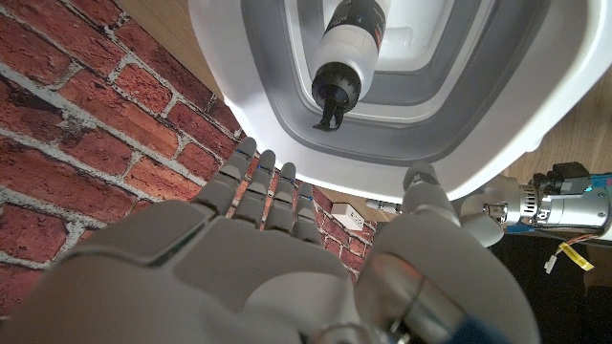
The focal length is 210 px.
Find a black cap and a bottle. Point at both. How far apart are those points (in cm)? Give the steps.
Black cap: at (337, 84), depth: about 18.4 cm
Bottle: at (345, 58), depth: about 19.0 cm
Gap across the image: about 2.5 cm
Depth gap = 19.0 - 18.4 = 0.6 cm
Distance = sqrt(gap across the image^2 + depth gap^2) = sqrt(2.5^2 + 0.6^2) = 2.6 cm
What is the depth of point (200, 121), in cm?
49.1
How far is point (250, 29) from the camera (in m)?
0.179
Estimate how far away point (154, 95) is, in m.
0.432
